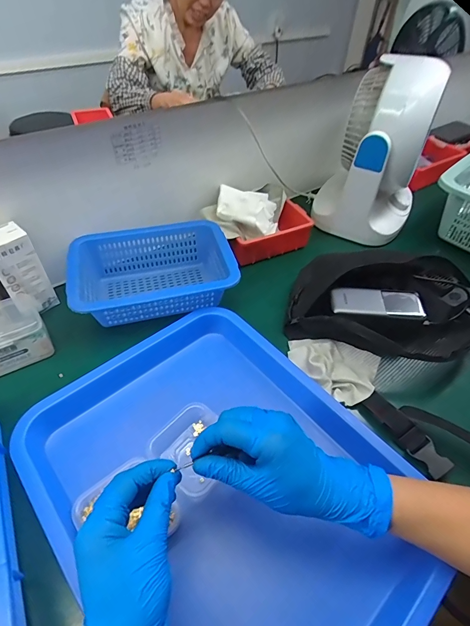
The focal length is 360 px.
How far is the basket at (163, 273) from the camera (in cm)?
53.3
